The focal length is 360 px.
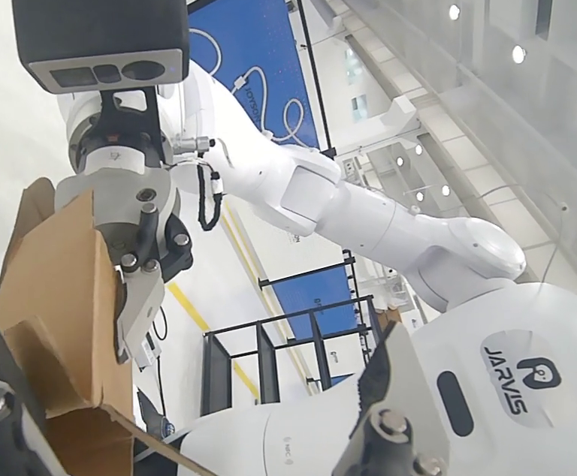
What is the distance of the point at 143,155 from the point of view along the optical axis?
0.23 m

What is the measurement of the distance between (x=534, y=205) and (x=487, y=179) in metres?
0.60

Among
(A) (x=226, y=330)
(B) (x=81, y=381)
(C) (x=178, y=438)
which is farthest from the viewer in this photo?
(A) (x=226, y=330)

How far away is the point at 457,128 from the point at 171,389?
5282mm

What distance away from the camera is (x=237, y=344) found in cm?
272.7

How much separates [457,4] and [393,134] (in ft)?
5.29

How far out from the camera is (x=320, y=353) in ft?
6.75

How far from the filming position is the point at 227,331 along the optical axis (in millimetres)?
2418

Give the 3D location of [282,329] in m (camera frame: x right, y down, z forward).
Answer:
(-0.045, 1.021, 4.046)

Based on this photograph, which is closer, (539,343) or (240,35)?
(539,343)

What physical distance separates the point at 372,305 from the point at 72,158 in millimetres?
2015

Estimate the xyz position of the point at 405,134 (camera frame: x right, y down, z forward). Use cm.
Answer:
(165.2, -146.7, 606.0)

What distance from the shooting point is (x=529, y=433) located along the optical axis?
1.100ft

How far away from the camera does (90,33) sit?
13.4 cm

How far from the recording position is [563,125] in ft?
14.67

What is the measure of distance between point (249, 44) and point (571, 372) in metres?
2.90

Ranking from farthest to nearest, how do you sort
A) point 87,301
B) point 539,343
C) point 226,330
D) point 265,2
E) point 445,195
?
point 445,195 → point 265,2 → point 226,330 → point 539,343 → point 87,301

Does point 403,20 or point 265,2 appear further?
point 403,20

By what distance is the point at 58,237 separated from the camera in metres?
0.16

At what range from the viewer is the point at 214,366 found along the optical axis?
2175mm

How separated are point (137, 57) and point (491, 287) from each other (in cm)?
53.6

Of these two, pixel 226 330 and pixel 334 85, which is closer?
pixel 226 330

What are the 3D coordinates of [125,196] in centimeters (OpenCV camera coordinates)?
(-9.2, -2.6, 19.9)
